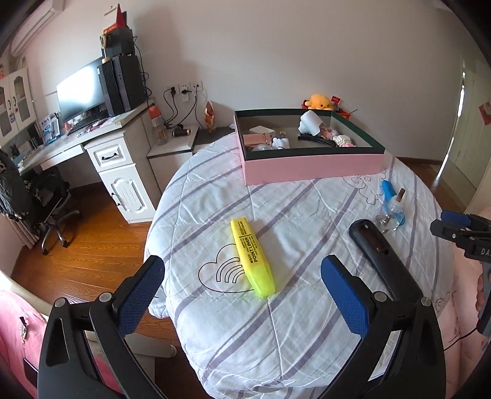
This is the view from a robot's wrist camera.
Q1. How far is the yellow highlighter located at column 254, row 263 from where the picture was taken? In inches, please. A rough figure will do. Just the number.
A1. 7

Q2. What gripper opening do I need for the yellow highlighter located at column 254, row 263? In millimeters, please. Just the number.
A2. 26

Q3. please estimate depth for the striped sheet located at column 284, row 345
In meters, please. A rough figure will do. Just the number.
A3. 0.13

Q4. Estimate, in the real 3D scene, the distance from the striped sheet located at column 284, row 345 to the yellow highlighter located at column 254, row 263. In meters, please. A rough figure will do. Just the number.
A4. 0.09

